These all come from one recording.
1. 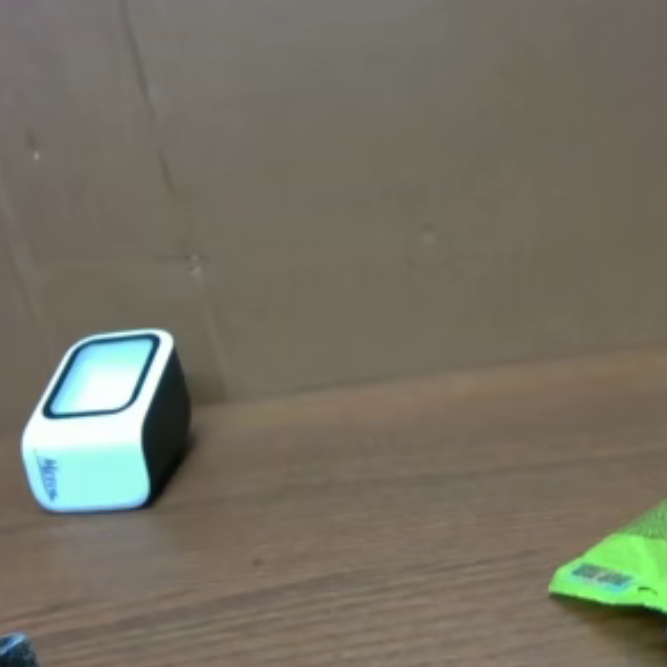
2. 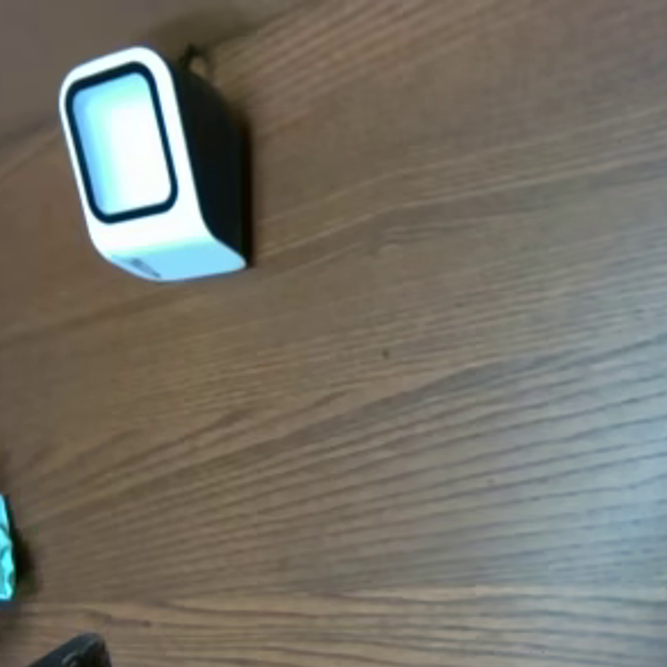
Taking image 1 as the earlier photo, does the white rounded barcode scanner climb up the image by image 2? yes
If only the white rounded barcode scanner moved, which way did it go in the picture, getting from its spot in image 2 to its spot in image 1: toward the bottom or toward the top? toward the bottom
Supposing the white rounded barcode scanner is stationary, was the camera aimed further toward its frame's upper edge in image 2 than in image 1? no
